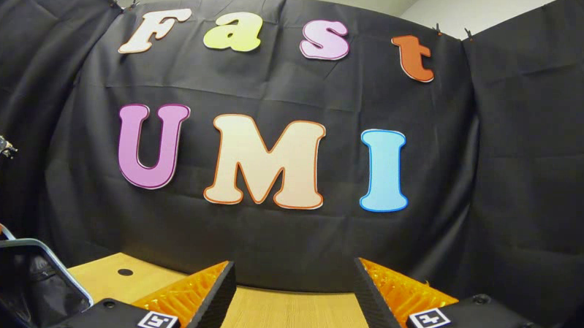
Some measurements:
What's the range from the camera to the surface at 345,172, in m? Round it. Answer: 0.71 m
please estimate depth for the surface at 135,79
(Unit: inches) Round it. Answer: 26 in
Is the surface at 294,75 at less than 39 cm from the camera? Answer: No
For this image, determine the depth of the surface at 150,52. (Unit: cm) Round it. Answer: 69 cm
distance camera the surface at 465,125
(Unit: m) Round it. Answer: 0.80 m
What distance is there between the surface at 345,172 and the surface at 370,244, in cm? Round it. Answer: 28 cm
